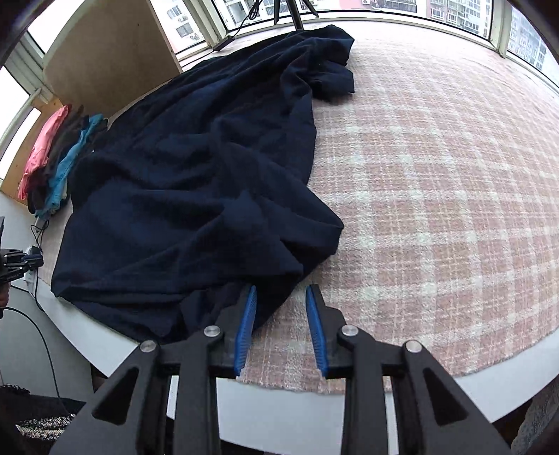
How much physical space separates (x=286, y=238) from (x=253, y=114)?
0.174 m

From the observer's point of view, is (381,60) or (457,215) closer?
(457,215)

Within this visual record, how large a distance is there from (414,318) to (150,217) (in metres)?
0.263

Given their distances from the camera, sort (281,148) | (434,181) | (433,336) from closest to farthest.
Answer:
(433,336), (434,181), (281,148)

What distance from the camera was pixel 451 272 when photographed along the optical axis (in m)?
0.124

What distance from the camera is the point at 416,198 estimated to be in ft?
0.504

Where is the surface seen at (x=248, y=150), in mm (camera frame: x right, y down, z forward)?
(-29, -71, 192)

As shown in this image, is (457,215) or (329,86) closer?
(457,215)

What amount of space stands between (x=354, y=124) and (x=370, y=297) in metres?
0.168

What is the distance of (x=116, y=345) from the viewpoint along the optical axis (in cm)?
17.4

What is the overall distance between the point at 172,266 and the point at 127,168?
19.2 cm

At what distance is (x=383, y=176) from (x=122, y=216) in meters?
0.292

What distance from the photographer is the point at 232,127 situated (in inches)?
8.72

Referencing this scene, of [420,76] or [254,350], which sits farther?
[420,76]

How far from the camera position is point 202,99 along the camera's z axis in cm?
25.9

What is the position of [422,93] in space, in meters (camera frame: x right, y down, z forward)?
(0.184, -0.175, 0.196)

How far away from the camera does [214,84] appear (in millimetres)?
284

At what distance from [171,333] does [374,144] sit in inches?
9.93

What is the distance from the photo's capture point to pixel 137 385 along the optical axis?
4.3 centimetres

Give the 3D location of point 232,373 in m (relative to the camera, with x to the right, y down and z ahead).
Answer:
(-0.016, 0.049, 0.060)

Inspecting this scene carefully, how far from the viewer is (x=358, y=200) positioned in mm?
167

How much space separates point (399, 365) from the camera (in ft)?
0.186

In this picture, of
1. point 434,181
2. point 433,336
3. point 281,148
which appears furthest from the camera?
point 281,148
